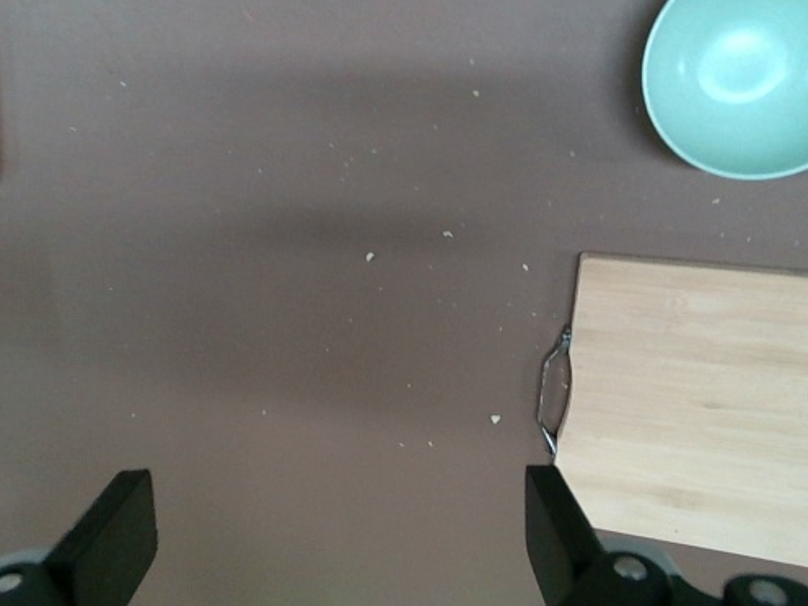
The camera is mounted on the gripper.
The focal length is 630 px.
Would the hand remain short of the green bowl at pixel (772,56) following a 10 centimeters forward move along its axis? yes
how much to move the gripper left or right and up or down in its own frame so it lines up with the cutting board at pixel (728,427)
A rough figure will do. 0.27 meters right / 0.11 meters down
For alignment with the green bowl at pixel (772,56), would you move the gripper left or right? right
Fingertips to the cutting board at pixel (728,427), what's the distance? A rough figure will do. around 0.42 meters
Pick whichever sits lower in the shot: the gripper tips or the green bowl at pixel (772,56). the gripper tips
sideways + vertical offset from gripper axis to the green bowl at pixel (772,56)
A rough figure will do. 0.26 meters right / 0.15 meters up
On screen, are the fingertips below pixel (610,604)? no
